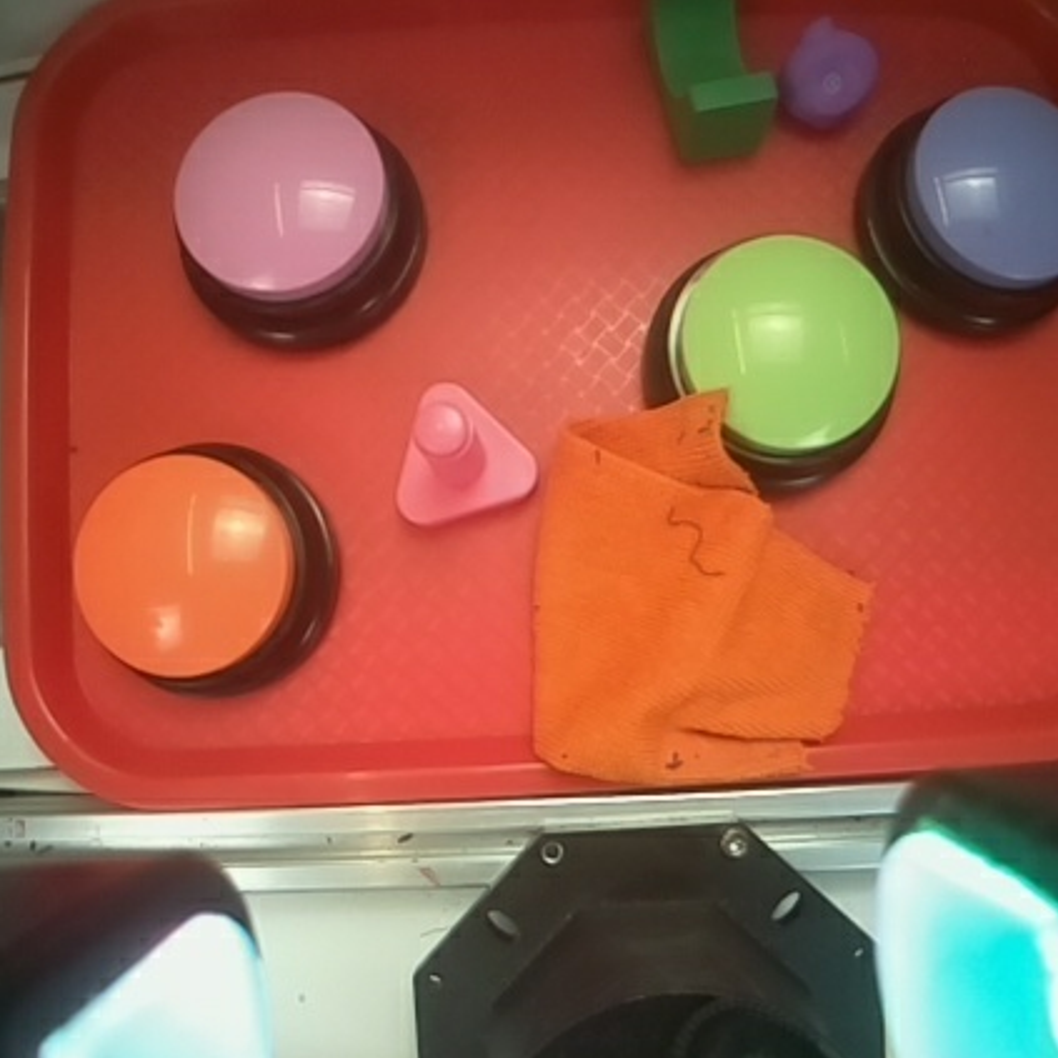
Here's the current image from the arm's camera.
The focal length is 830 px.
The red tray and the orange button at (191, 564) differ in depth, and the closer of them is the orange button.
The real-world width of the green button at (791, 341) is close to 0.081 m.
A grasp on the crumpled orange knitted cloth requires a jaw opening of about 0.117 m.
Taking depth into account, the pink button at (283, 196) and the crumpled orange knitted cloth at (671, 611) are 0.185 m apart.
